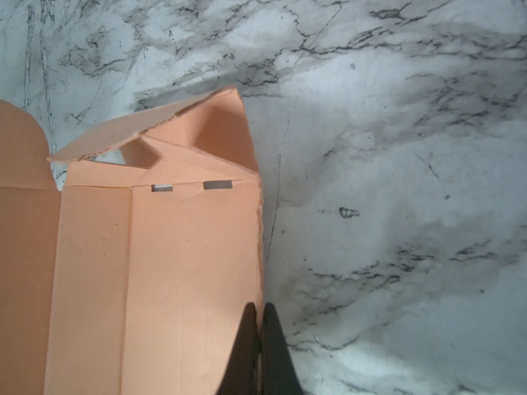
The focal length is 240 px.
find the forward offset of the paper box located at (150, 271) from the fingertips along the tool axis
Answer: ~43 mm.
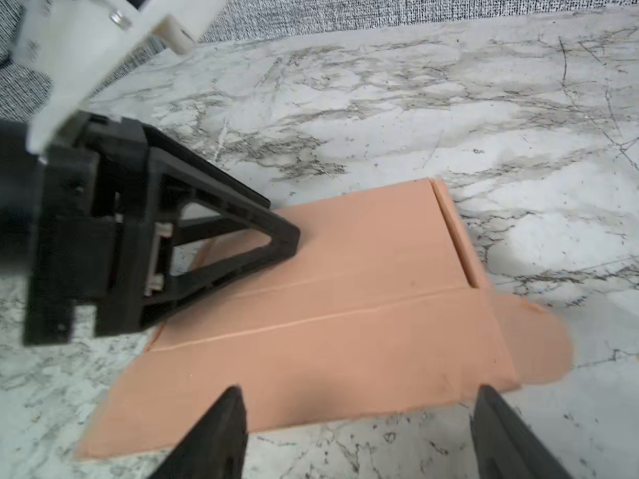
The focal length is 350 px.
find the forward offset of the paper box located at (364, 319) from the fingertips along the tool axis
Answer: ~48 mm.
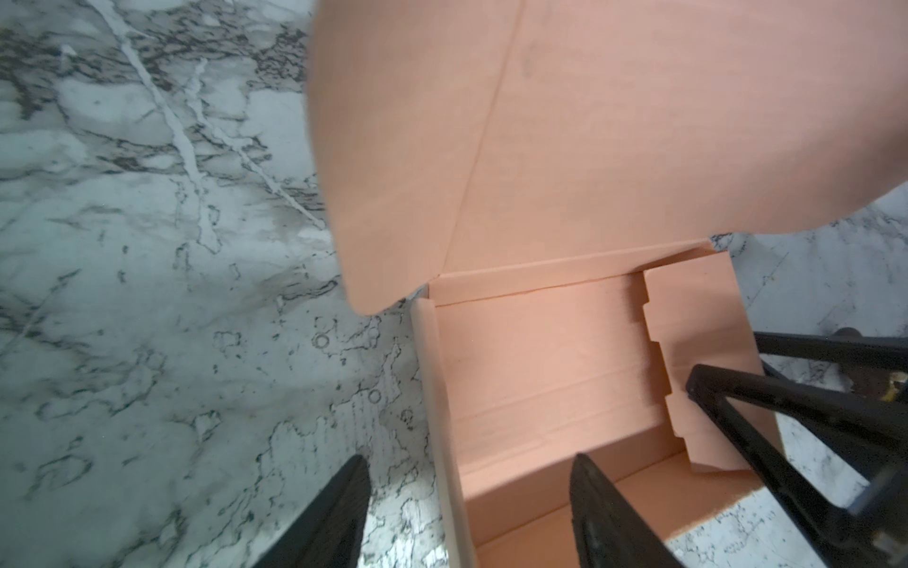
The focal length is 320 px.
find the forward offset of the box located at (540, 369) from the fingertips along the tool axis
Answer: ~59 mm.
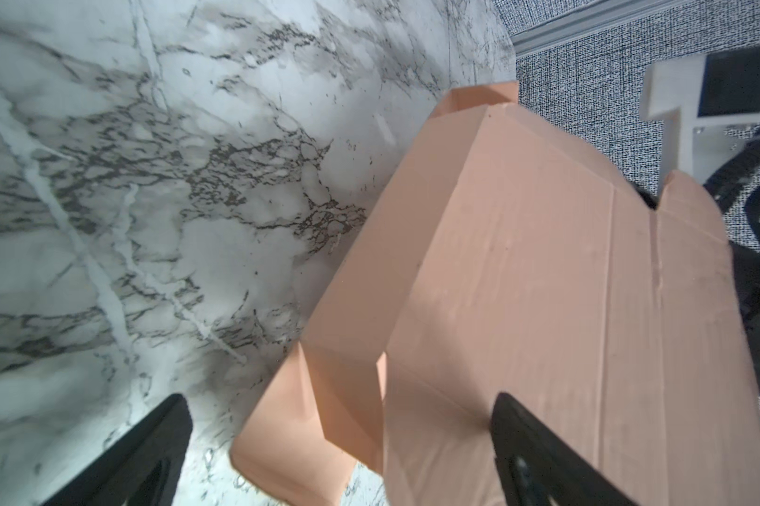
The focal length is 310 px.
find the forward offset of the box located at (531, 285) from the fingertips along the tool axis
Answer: ~37 mm.
